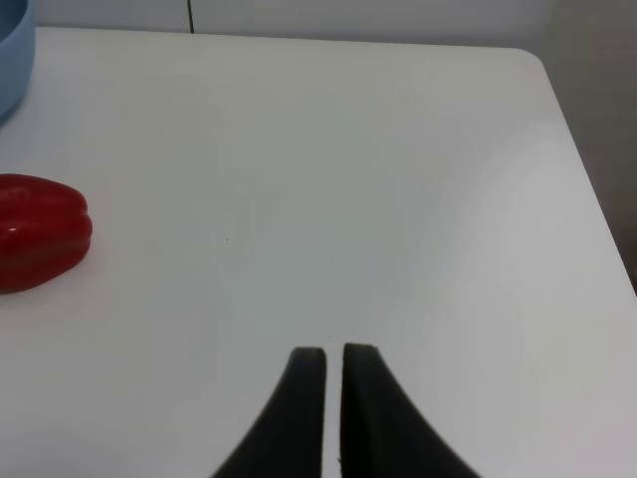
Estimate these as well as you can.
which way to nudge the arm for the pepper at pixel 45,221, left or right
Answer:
left
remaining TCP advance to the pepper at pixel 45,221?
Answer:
27.0 centimeters
